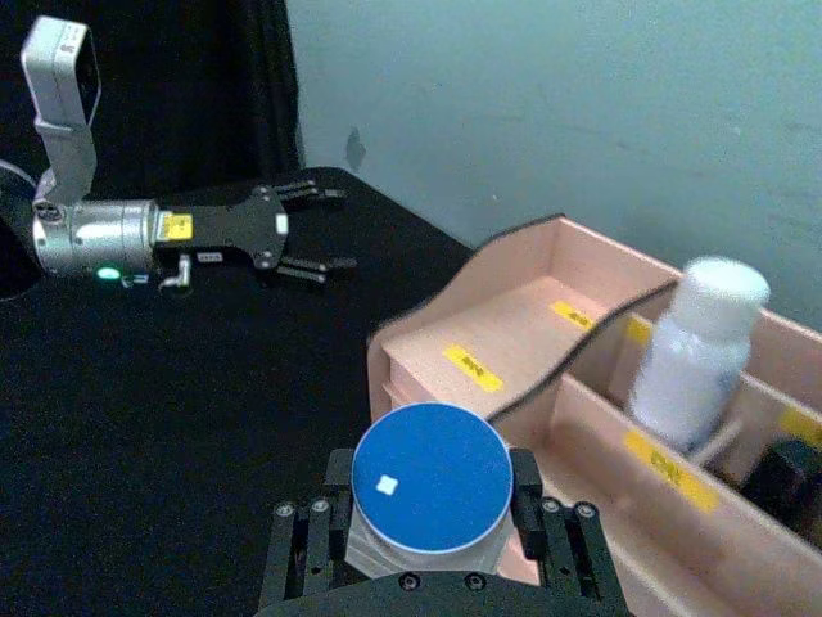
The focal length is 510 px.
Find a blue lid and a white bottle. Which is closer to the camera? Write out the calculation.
Blue lid: pixel (430, 480), depth ≈ 14.6 cm
White bottle: pixel (694, 354), depth ≈ 23.7 cm
Comparison: 14.6 < 23.7
Answer: blue lid
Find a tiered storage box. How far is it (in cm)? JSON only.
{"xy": [527, 275], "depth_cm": 42.1}
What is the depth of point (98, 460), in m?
0.373
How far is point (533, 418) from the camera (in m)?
0.304
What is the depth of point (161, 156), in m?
0.865
